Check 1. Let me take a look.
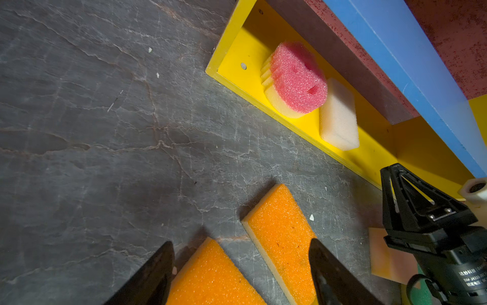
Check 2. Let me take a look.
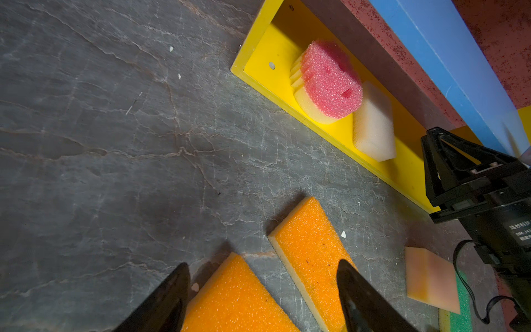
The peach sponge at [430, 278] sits 33.4 cm from the gripper's fingertips.
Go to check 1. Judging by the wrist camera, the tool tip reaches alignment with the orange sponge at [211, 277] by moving down.
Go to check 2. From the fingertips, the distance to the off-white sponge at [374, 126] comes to 27.2 cm.
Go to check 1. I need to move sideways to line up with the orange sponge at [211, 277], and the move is 2.5 cm left.
